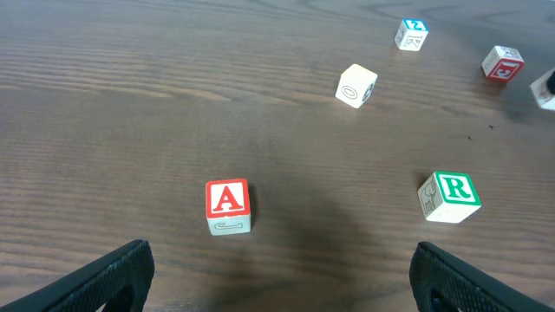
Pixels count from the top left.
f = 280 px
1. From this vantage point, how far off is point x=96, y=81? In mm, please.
Roughly 304 mm.
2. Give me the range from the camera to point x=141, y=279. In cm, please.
It's 8.9 cm away.
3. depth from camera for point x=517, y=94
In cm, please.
I'd say 35.2 cm.
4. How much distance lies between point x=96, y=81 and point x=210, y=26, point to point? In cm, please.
Roughly 16.8 cm.
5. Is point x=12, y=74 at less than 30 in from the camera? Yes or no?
Yes
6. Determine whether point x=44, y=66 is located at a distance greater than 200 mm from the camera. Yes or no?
Yes
